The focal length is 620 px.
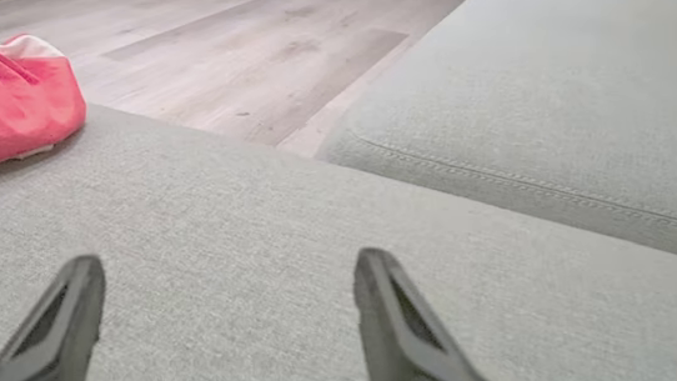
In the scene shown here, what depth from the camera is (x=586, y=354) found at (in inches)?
10.80

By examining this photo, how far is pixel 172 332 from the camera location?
9.65 inches

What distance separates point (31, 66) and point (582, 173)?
45.1cm

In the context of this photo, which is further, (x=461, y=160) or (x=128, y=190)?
(x=461, y=160)

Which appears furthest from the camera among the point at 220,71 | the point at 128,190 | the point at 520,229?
the point at 220,71

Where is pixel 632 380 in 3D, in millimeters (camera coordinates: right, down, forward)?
(115, 76, 264)

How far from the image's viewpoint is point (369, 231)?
34.4 cm

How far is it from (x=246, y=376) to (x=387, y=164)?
370 millimetres

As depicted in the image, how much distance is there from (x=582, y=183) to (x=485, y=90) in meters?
0.16

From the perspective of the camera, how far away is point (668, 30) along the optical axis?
1023 millimetres

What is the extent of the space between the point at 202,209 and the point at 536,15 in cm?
80.9

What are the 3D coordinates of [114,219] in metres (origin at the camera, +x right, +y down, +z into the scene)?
(-0.120, 0.015, 0.316)

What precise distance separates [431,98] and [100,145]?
0.36 m

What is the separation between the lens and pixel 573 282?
1.089 feet

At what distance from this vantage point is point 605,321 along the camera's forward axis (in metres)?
0.30

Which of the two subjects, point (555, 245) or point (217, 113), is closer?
point (555, 245)

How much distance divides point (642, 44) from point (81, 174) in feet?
2.58

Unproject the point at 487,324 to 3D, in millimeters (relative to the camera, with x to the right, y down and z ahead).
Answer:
(63, 59, 282)

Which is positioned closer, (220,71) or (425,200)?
(425,200)

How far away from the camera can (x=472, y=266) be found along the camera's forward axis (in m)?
0.33

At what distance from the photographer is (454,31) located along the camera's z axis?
92.1 cm

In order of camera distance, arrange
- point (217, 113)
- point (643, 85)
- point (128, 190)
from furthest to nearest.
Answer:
point (217, 113), point (643, 85), point (128, 190)

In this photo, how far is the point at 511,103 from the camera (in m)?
0.65
